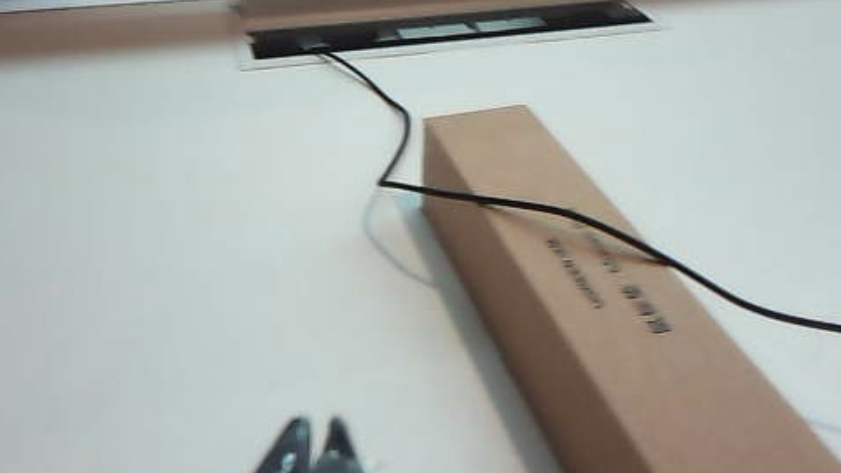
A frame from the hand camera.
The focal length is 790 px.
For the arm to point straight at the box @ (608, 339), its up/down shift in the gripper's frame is 15 centimeters down.
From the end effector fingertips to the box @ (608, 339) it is 25 centimeters.
